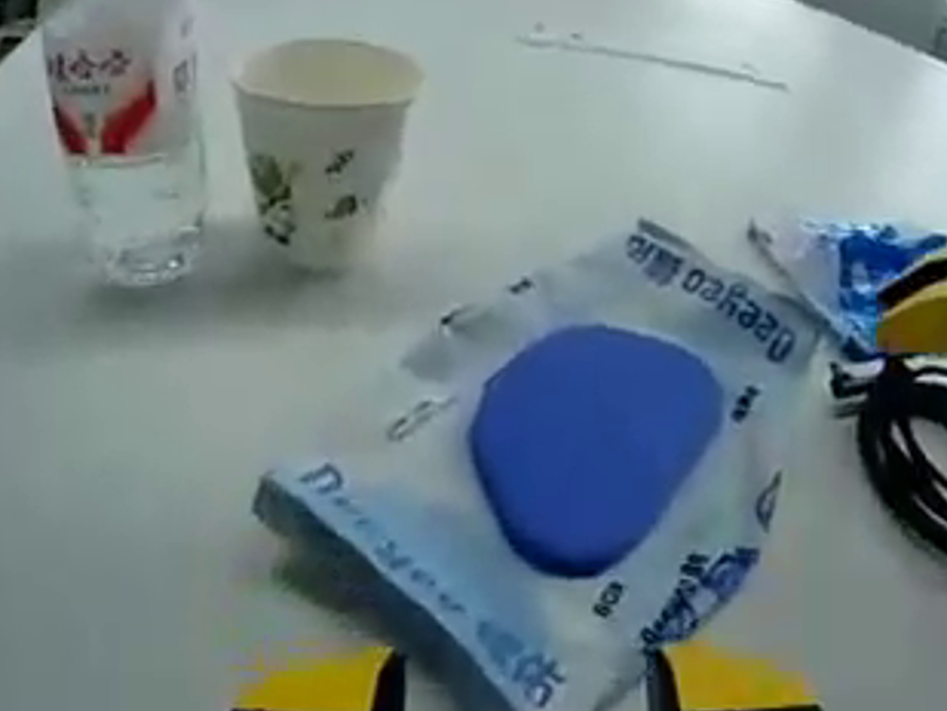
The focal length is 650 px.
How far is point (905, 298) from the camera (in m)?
0.234
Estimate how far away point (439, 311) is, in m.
0.252
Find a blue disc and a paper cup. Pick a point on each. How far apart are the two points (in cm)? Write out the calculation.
Blue disc: at (602, 415), depth ≈ 21.9 cm
Paper cup: at (335, 78), depth ≈ 23.3 cm
Offset across the image ≈ 16.7 cm
Depth offset = 23.3 - 21.9 = 1.4 cm
Total distance = √(offset across the image² + depth offset²) = √(16.7² + 1.4²) = 16.8 cm
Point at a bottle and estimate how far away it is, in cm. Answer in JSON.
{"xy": [117, 16], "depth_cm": 14.8}
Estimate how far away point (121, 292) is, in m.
0.222
